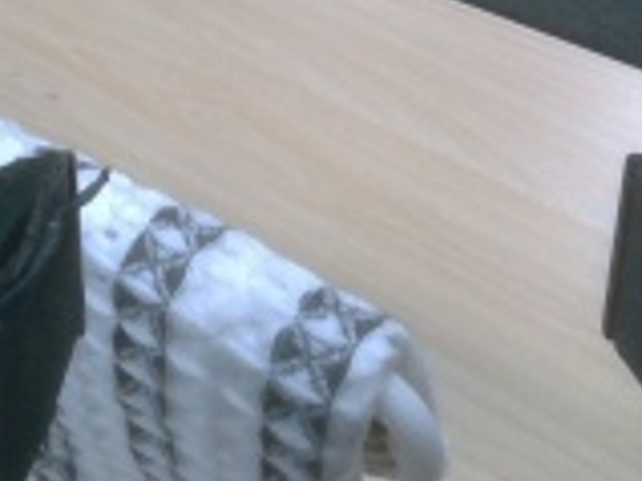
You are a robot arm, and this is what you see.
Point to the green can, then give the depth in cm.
not in this picture

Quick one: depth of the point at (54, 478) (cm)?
about 23.8 cm

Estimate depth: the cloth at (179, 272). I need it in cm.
about 16.0 cm

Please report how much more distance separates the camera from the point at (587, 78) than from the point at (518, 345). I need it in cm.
about 10.3 cm

